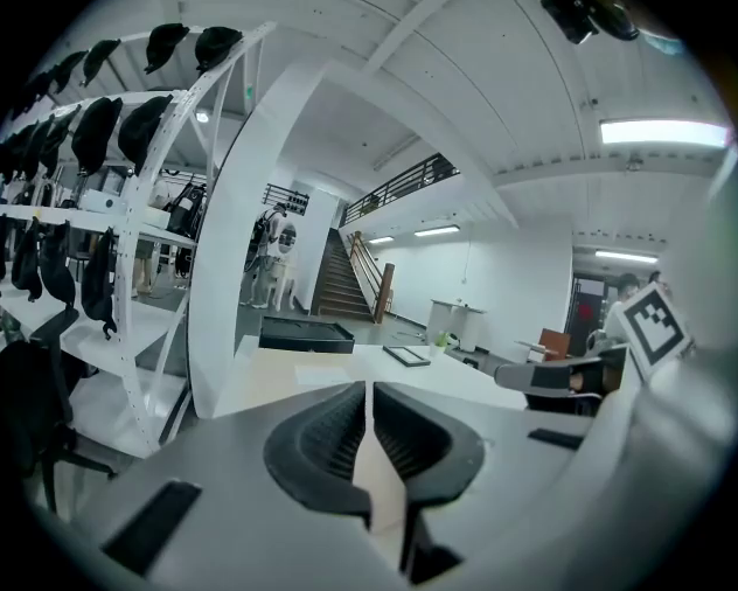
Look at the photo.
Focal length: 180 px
Q1. Order the spot at column 418, row 312 and the spot at column 519, row 210 by distance to the camera: which is closest? Format: JSON
A1. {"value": "spot at column 519, row 210"}

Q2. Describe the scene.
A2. A black two-fingered gripper points toward a pale table in a large white indoor space. Metal shelves hung with black items stand on the left, and a staircase rises in the background. A black-and-white square marker and a person can be seen on the right.

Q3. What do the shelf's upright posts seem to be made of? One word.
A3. Metal

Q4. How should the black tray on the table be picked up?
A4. Grip it by one of its raised edges and lift it slowly, keeping it level.

Q5. Give the depth of the spot at column 331, row 157 relative to the camera. Answer in metres. Format: JSON
A5. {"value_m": 5.12}

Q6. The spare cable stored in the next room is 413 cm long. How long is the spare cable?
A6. 413 cm

Q7. Which object has the greater depth, the spot at column 267, row 285 or the board at column 287, row 364? Format: JSON
A7. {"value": "spot at column 267, row 285"}

